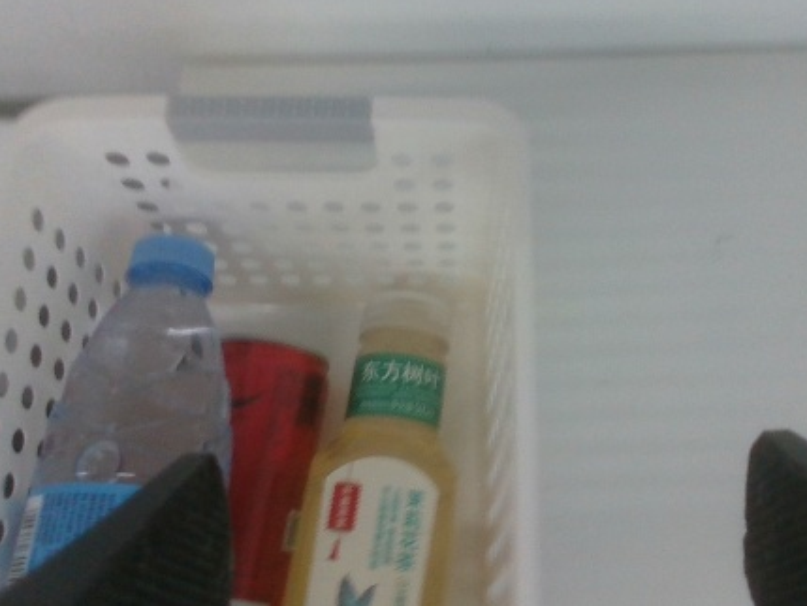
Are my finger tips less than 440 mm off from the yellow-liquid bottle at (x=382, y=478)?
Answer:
Yes
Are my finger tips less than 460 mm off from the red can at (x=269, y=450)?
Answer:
Yes
